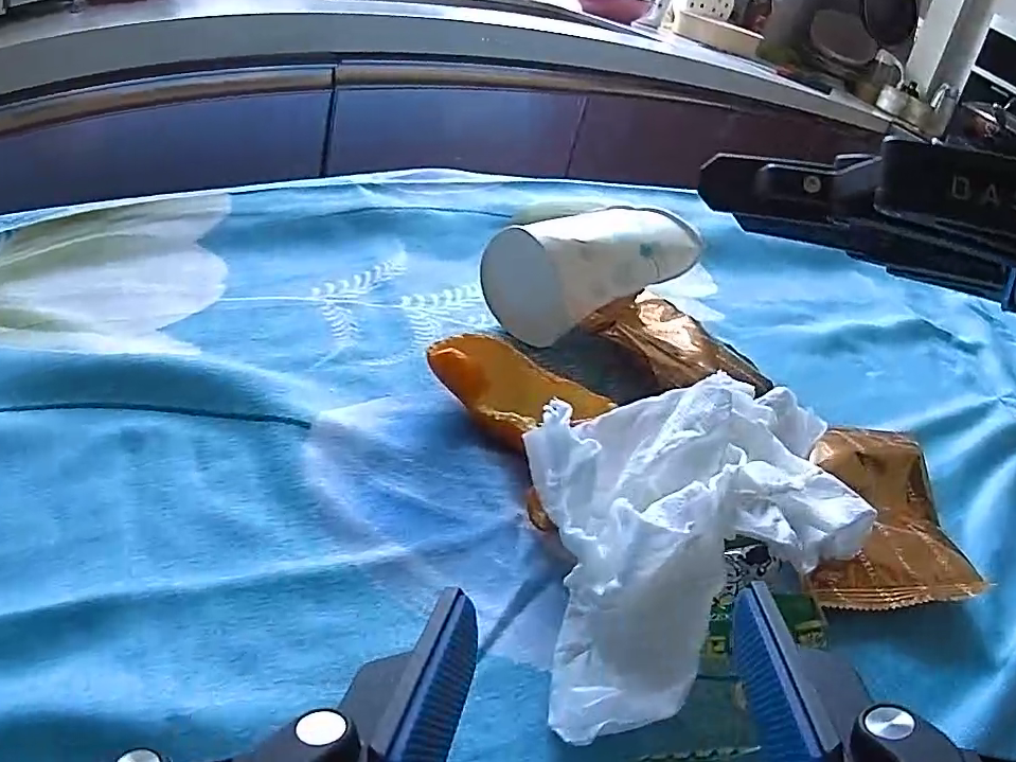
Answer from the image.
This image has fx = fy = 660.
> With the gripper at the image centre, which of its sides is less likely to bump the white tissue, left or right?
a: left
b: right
a
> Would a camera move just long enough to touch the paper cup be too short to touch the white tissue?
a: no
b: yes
a
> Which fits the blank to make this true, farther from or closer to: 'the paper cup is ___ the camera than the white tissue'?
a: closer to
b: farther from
b
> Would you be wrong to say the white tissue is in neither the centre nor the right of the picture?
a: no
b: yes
b
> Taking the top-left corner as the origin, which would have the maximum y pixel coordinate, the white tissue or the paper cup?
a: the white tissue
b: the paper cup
a
